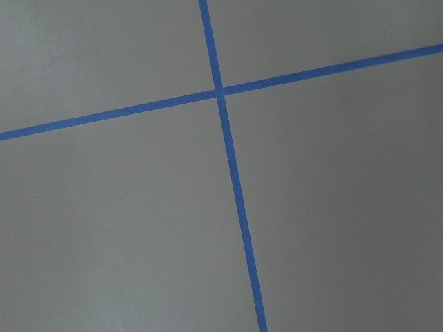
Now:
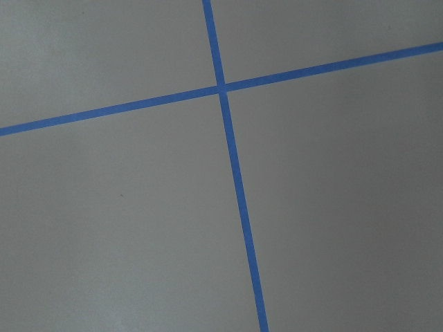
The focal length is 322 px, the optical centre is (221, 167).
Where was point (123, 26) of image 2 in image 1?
[122, 32]
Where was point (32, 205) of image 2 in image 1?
[32, 209]
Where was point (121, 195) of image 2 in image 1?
[120, 198]
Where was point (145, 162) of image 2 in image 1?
[144, 166]
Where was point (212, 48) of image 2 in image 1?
[209, 53]
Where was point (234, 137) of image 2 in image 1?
[232, 141]
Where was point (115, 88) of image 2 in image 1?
[114, 92]
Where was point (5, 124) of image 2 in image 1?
[6, 129]
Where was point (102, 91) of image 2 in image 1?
[101, 96]
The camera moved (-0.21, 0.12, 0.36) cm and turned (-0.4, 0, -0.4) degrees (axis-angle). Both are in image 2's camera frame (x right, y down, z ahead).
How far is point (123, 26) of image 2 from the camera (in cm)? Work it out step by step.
Same point in image 1: (122, 32)
Lens distortion: small
Corrected for the turn = (122, 32) rotated by (0.4, 0, 0.4) degrees = (123, 29)
Parallax in y = 29 − 26 = 3 px, too small to triangulate
Depth ≈ 39.6 cm
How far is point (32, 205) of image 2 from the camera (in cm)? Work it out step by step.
Same point in image 1: (32, 209)
Lens distortion: small
Corrected for the turn = (32, 209) rotated by (0.4, 0, 0.4) degrees = (32, 205)
Parallax in x = 32 − 32 = 0 px, too small to triangulate
Depth ≈ 41.0 cm
